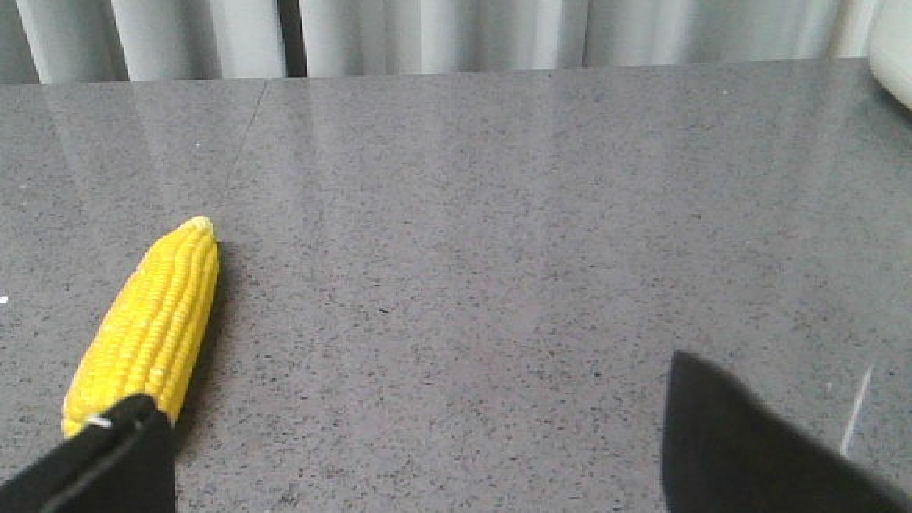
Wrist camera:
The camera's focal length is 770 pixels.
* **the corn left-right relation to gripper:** left
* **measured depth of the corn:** 0.36 m
